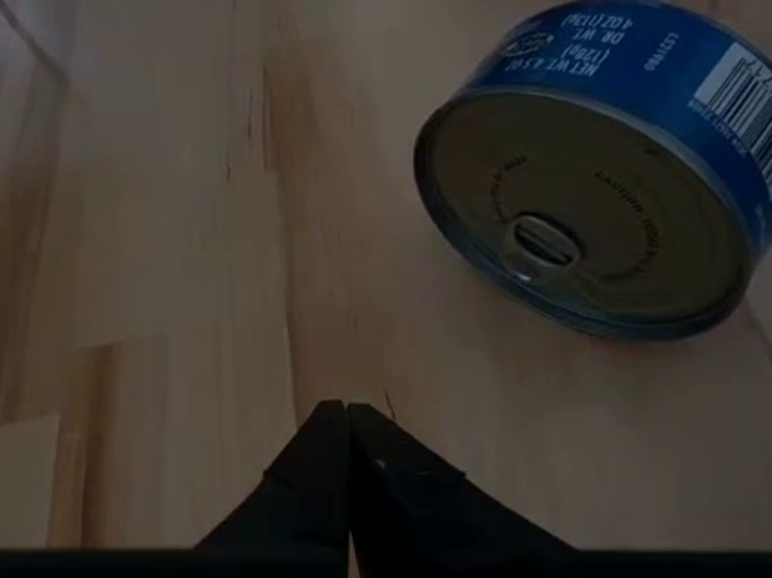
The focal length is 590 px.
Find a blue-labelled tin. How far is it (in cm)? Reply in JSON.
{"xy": [613, 156], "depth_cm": 12.0}
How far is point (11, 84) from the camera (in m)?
0.33
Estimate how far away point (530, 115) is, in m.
0.13
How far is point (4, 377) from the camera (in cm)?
23.7
